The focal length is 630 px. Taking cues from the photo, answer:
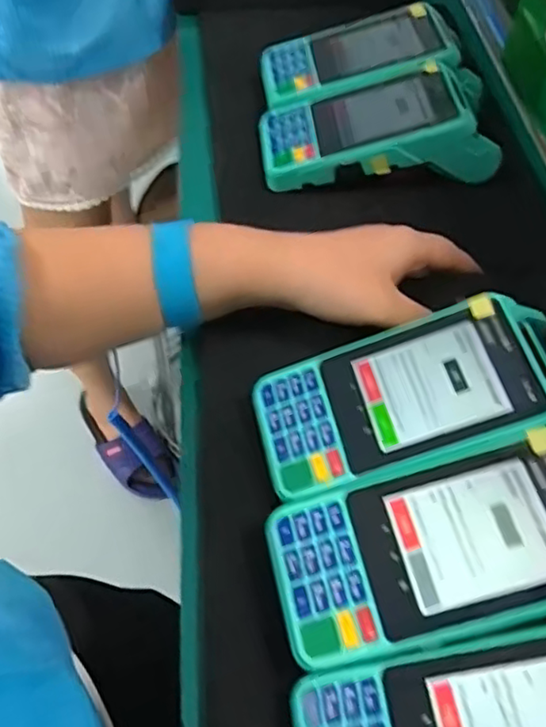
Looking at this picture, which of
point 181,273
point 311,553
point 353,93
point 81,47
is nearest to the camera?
point 311,553

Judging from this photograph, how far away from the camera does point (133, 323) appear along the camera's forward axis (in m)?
0.366

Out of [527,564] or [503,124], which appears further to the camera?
[503,124]

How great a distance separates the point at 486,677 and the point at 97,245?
0.907 ft

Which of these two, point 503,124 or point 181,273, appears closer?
point 181,273

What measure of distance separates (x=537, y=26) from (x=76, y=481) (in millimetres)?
985

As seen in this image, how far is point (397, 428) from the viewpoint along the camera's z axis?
32.0cm

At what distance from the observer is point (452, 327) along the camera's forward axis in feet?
1.096

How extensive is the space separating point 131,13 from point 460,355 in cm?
50.0

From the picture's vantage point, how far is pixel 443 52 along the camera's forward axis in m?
0.474

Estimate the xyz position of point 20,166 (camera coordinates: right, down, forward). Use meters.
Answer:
(-0.295, -0.230, 0.721)

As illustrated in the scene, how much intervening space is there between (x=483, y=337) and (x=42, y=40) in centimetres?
51.1

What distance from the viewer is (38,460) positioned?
1.141 metres

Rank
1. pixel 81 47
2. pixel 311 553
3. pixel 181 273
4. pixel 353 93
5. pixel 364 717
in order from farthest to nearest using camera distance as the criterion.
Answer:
pixel 81 47, pixel 353 93, pixel 181 273, pixel 311 553, pixel 364 717

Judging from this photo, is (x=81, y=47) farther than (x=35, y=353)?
Yes

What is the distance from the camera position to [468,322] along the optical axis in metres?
0.331

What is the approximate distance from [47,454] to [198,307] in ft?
2.876

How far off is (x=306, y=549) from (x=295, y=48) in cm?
41.3

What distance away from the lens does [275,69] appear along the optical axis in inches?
20.21

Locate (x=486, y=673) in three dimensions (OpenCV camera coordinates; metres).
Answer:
(0.086, 0.126, 0.263)

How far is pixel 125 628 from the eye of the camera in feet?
1.561

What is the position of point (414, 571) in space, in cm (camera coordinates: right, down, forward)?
(6.3, 9.2, 28.4)

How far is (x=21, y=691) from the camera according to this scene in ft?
0.729
